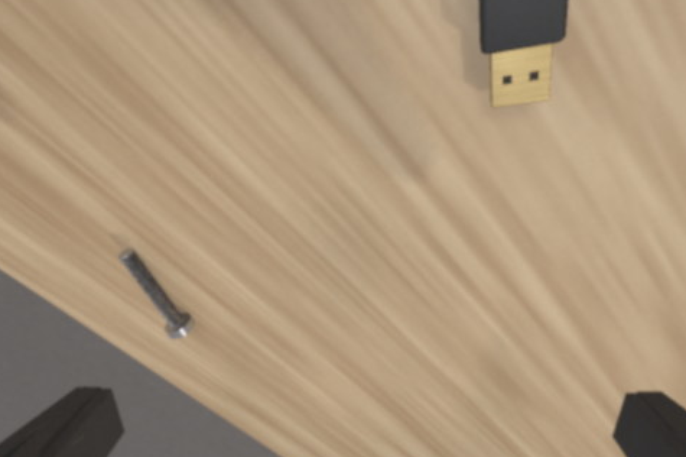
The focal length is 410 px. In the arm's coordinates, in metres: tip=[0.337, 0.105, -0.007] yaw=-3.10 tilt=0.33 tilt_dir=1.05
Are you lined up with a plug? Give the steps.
Plug: pixel (523, 13)
Going straight down, the gripper lands at: (402, 232)
Offset right in the picture ≈ 0.021 m
Offset up in the picture ≈ 0.060 m
Picture right, in the arm's axes = (cos(yaw), sin(yaw)) = (cos(-3.10), sin(-3.10)) = (-0.999, -0.042)
Picture up, in the arm's axes = (-sin(yaw), cos(yaw)) = (0.042, -0.999)
Move = offset right × picture right + offset up × picture up = 0.021 × (-0.999, -0.042) + 0.060 × (0.042, -0.999) = (-0.018, -0.061) m
Goal = tip + move = (0.337, 0.105) + (-0.018, -0.061) = (0.319, 0.044) m
Distance to move = √((-0.018)² + (-0.061)²) = 0.064 m
Lined up (within 0.02 m)? 0.064 ≥ 0.02, so no
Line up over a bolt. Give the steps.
Bolt: pixel (158, 295)
Going straight down, the gripper lands at: (402, 232)
Offset right in the picture ≈ -0.092 m
Offset up in the picture ≈ -0.038 m
Picture right, in the arm's axes = (cos(yaw), sin(yaw)) = (cos(-3.10), sin(-3.10)) = (-0.999, -0.042)
Picture up, in the arm's axes = (-sin(yaw), cos(yaw)) = (0.042, -0.999)
Move = offset right × picture right + offset up × picture up = -0.092 × (-0.999, -0.042) + (-0.038) × (0.042, -0.999) = (0.090, 0.042) m
Goal = tip + move = (0.337, 0.105) + (0.090, 0.042) = (0.427, 0.147) m
Distance to move = √(0.090² + 0.042²) = 0.099 m
Already lined up (within 0.02 m)? 0.099 ≥ 0.02, so no
